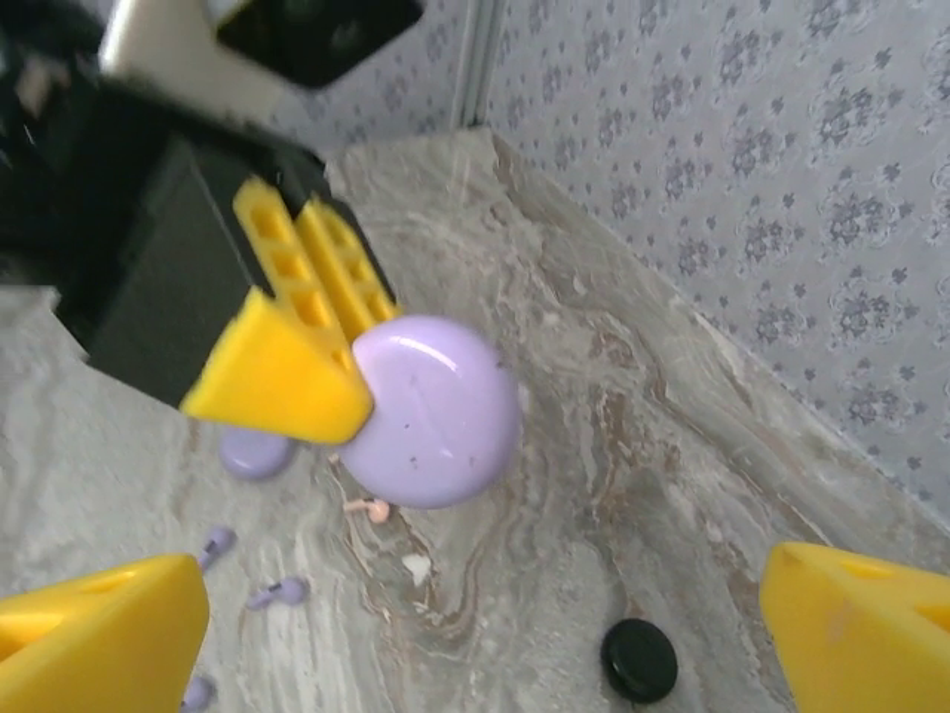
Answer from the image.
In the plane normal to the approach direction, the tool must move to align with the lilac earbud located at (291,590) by 117 millimeters to the left and 216 millimeters down.
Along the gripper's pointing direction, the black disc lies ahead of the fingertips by 178 millimeters.
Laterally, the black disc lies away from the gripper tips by 102 millimeters to the right.
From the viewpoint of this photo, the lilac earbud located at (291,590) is 363 millimeters away.
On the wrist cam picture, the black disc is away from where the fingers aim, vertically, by 254 millimeters down.
